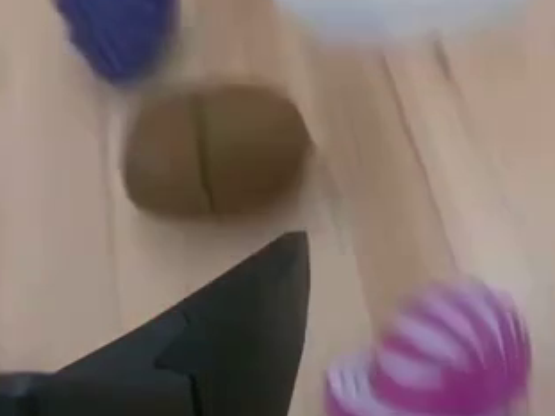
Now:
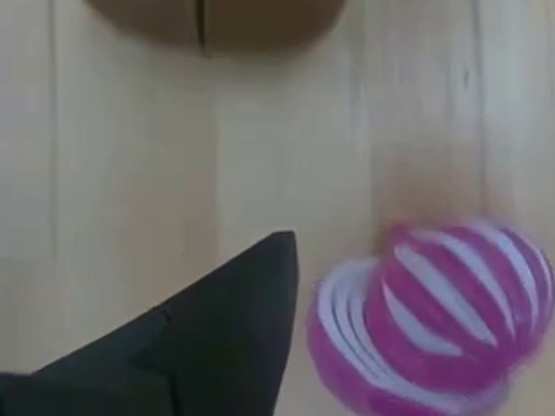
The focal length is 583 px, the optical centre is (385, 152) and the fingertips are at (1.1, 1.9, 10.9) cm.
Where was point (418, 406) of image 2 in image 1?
out of view
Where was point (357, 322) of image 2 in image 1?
[364, 386]
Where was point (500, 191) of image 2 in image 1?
[467, 267]
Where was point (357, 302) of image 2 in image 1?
[362, 374]
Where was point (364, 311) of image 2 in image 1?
[369, 377]
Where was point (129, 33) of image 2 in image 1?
[164, 217]
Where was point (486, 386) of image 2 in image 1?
[481, 409]
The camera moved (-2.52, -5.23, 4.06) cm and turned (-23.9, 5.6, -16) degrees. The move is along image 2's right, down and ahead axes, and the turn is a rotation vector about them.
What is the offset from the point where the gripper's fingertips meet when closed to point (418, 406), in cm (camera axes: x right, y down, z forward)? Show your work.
Same point in image 1: out of view, so can't triangulate
Depth by eye ~ 13.5 cm
Right of the camera = (x - centre x) * depth / focal length = (418 - 385) * 13.5 / 583 = 0.8 cm
Down from the camera = (y - centre y) * depth / focal length = (406 - 152) * 13.5 / 583 = 5.9 cm
Offset = (right, down, depth) - fingertips = (0.8, 5.9, 13.5) - (1.1, 1.9, 10.9) = (-0.3, 4.0, 2.6) cm
Between the fingers? no
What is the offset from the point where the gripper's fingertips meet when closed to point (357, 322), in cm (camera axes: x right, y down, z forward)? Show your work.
Same point in image 1: (364, 386)
Lens distortion: small
With the camera's turn undone = (364, 386) rotated by (23.9, -5.6, 16) degrees = (283, 114)
Shift in y = 114 - 322 = -208 px
Pixels from centre = 114 - 152 = -38 px
Depth = (focal length * move down - pixels from centre * move ahead) / shift = (583 * (-5.23) - (-38) * 4.06) / (-208) = (-3049.09 - (-154.28)) / (-208) = -2894.81 / (-208) = 13.9 cm
Right of the camera = (x - centre x) * depth / focal length = (357 - 385) * 13.9 / 583 = -0.7 cm
Down from the camera = (y - centre y) * depth / focal length = (322 - 152) * 13.9 / 583 = 4.1 cm
Offset = (right, down, depth) - fingertips = (-0.7, 4.1, 13.9) - (1.1, 1.9, 10.9) = (-1.8, 2.2, 3.0) cm
Between the fingers? no
